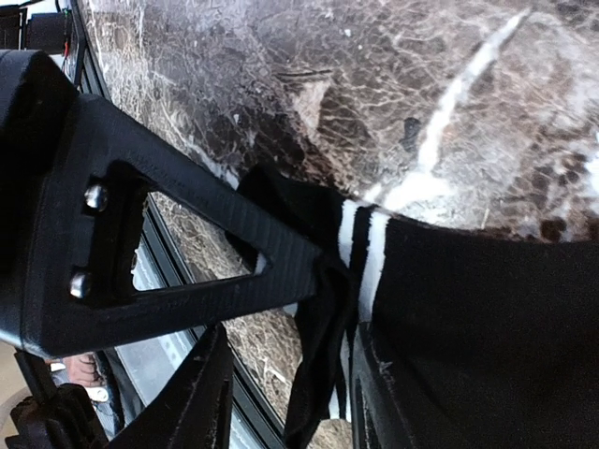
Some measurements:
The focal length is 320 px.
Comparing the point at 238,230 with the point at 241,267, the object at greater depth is the point at 241,267.
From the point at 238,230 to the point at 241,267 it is 5.8 cm.
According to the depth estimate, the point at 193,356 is 6.1 cm from the camera.
